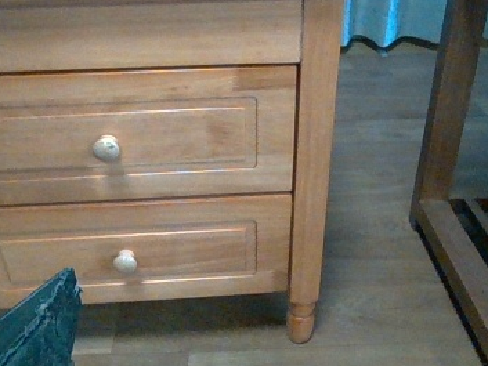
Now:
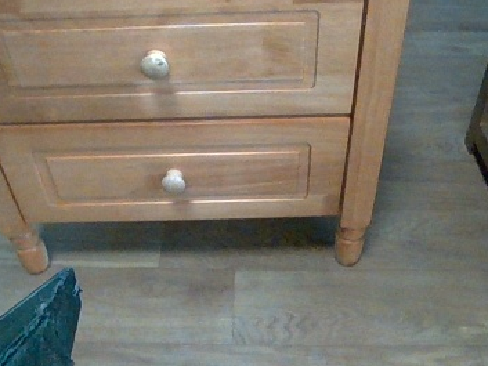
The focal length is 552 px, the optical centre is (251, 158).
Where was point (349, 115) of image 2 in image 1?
[290, 192]
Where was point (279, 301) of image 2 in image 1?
out of view
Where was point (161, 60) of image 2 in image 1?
[112, 143]
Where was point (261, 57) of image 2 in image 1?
[206, 139]
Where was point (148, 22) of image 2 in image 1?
[100, 110]
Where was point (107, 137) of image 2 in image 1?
[60, 219]
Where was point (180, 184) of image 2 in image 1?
[132, 264]
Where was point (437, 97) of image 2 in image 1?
[381, 179]
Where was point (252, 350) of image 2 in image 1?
out of view
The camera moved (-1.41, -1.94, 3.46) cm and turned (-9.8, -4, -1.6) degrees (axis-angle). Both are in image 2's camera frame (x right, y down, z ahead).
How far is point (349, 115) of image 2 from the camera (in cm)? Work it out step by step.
In image 1: (290, 192)
Lens distortion: small
With the camera's turn undone = (290, 192) rotated by (9.8, 4, 1.6) degrees = (330, 99)
Shift in x = 330 − 349 = -19 px
Pixels from centre = 330 − 251 = 79 px
Depth = (focal length × move right − pixels from centre × move ahead) ÷ shift = (552 × (-1.41) − 79 × 3.46) ÷ (-19) = (-778.32 − 273.34) ÷ (-19) = -1051.66 ÷ (-19) = 55.4 cm
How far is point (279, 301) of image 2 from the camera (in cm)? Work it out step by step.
In image 1: out of view, so can't triangulate
Estimated depth ≈ 68.3 cm
